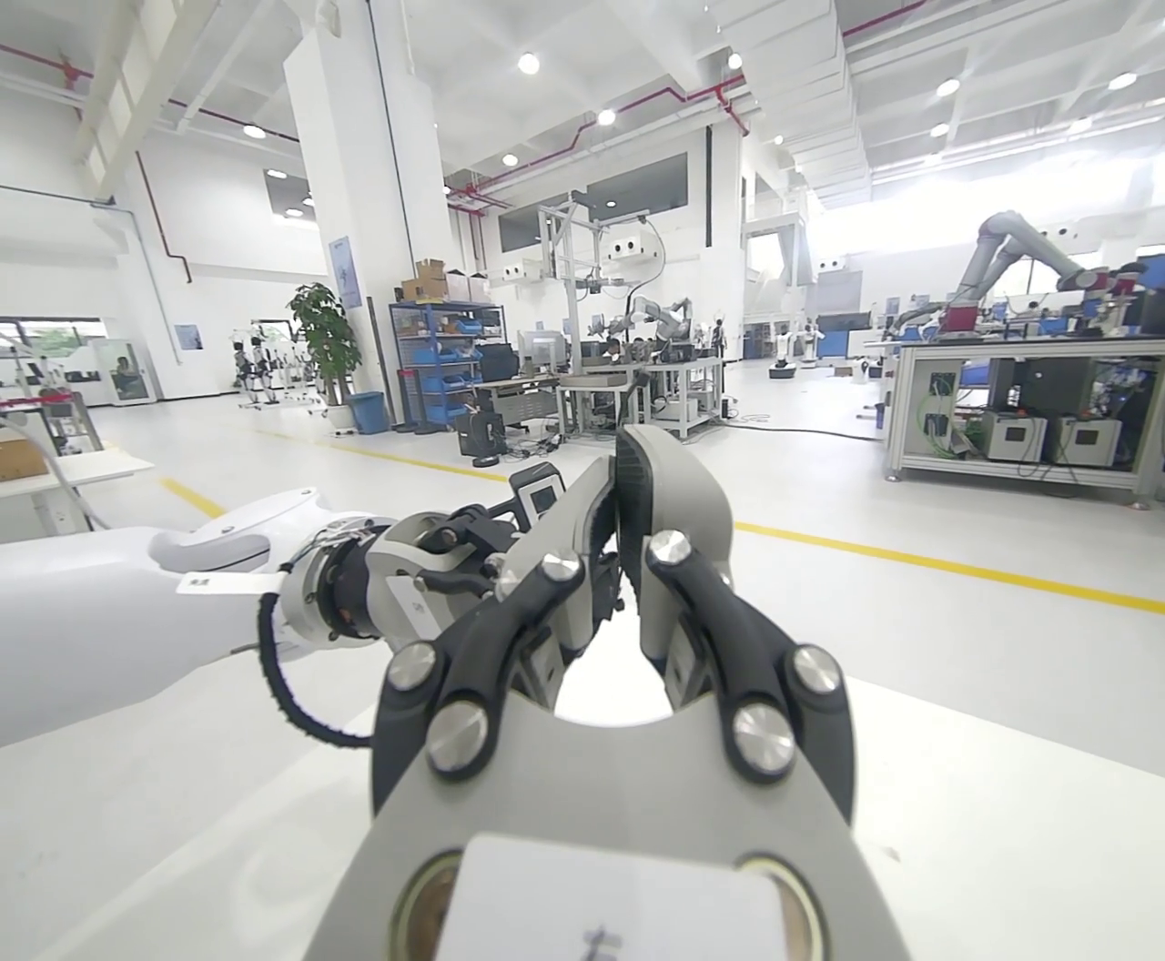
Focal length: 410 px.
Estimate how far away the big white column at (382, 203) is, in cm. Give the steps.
Actual size ≈ 118.2 cm
Opposite edges: (317, 218), (442, 191)
Size in the image = √((442 − 317)² + (218 − 191)²) = 128 px
Distance from the camera = focal length × actual size / size in the image = 410 × 118.2 / 128 = 378.6 cm
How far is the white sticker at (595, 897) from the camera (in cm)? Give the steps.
Actual size ≈ 3.6 cm
Opposite edges: (453, 897), (778, 897)
Size in the image = 778 − 453 = 325 px
Distance from the camera = focal length × actual size / size in the image = 410 × 3.6 / 325 = 4.5 cm
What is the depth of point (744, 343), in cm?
649.0
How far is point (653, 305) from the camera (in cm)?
392.1
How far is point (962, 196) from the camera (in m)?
5.552
